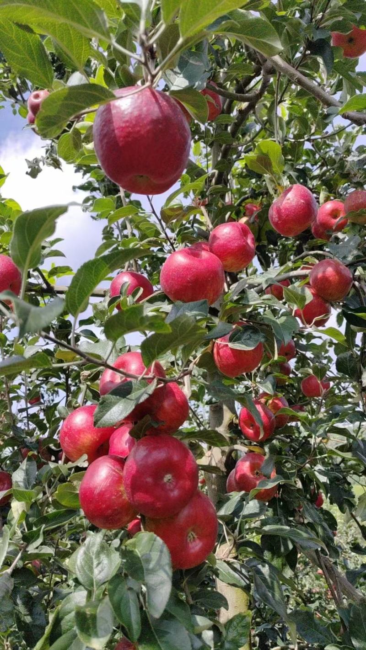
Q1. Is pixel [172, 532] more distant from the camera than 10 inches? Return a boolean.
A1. True

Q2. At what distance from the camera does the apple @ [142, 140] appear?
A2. 19.7 inches

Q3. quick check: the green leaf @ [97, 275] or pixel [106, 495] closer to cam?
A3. The green leaf @ [97, 275]

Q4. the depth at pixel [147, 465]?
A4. 21.4 inches

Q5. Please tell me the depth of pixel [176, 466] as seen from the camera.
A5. 21.8 inches

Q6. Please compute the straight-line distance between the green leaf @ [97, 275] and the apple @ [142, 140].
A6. 4.3 inches

